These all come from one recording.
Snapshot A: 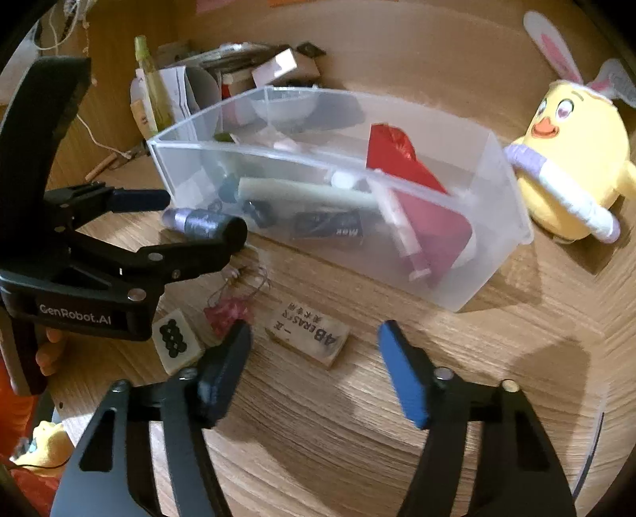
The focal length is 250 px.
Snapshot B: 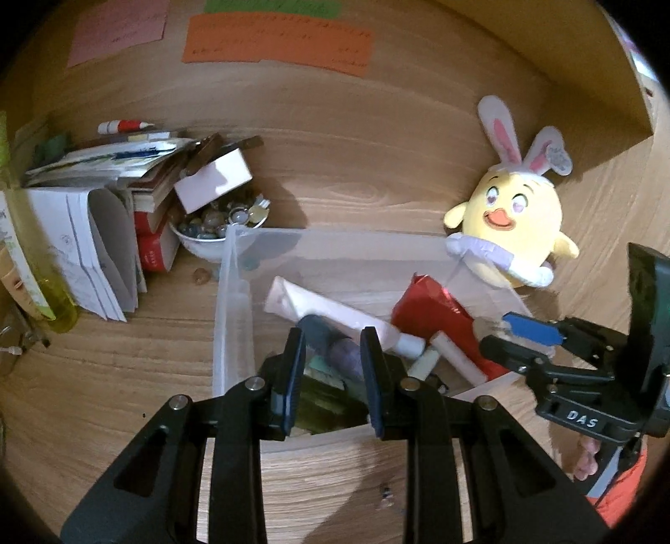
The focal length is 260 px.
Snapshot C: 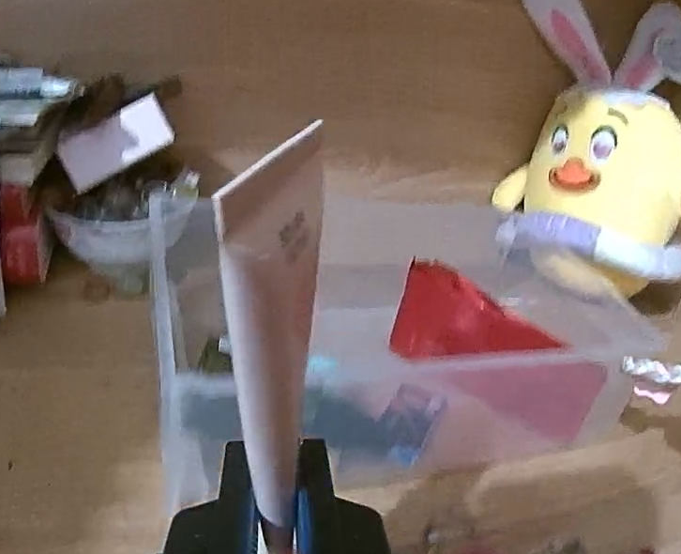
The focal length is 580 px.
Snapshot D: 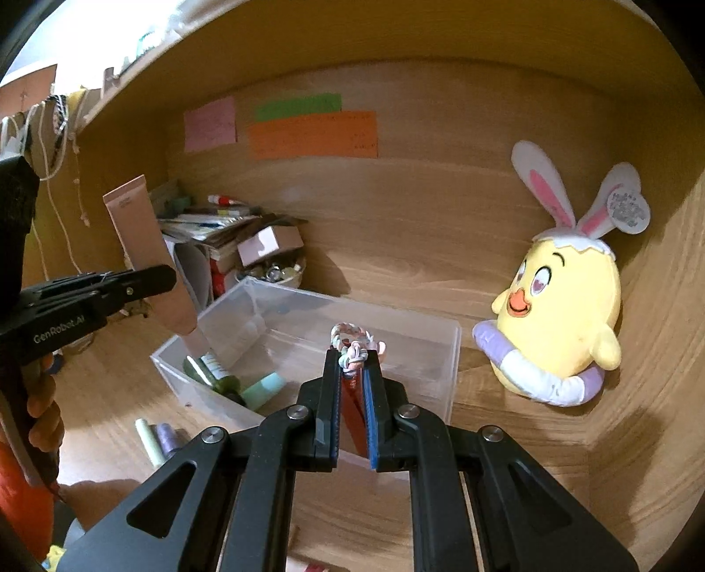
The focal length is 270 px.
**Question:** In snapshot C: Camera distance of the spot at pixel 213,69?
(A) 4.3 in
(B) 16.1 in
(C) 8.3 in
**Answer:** (B) 16.1 in

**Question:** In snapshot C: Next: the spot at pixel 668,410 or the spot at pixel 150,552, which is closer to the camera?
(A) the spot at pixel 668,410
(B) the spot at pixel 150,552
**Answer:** (B) the spot at pixel 150,552

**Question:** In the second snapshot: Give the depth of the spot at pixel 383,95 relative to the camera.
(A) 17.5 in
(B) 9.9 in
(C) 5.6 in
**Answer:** (B) 9.9 in

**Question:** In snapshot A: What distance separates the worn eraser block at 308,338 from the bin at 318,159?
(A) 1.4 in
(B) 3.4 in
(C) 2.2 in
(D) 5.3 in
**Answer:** (B) 3.4 in

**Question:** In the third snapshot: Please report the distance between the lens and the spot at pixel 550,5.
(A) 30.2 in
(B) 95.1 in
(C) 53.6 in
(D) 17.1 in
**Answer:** (D) 17.1 in

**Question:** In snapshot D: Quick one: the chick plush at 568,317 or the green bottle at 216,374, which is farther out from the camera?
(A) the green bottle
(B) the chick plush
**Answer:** (A) the green bottle

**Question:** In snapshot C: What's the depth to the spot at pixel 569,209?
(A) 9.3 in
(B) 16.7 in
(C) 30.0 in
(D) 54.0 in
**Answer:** (B) 16.7 in

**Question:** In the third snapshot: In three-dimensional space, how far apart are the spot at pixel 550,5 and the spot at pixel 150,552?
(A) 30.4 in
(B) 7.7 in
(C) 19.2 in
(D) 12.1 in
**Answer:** (C) 19.2 in

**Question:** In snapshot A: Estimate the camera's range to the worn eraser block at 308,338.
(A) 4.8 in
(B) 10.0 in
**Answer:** (A) 4.8 in

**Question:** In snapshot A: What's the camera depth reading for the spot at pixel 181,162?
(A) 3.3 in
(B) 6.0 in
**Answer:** (B) 6.0 in

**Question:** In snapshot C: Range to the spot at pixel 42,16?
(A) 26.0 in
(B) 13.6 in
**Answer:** (B) 13.6 in

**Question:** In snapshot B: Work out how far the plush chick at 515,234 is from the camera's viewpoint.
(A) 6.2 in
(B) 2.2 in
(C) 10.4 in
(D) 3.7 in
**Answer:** (C) 10.4 in

